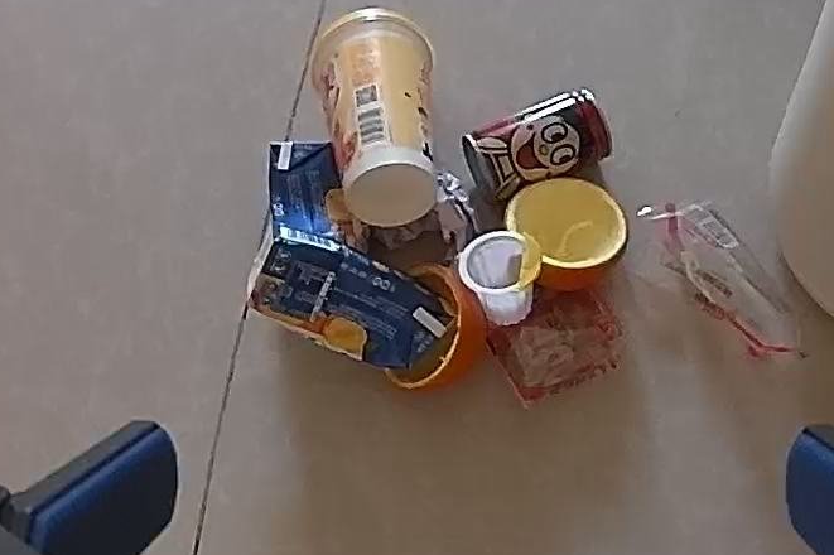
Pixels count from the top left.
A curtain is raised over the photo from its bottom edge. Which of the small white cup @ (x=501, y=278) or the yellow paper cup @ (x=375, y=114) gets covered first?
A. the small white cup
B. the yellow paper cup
A. the small white cup

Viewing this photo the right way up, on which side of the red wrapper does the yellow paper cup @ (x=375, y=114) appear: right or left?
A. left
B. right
A. left

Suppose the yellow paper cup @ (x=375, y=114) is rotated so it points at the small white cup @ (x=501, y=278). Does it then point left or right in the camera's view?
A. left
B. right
B. right

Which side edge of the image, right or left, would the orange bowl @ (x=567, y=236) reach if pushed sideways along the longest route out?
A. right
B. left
B. left

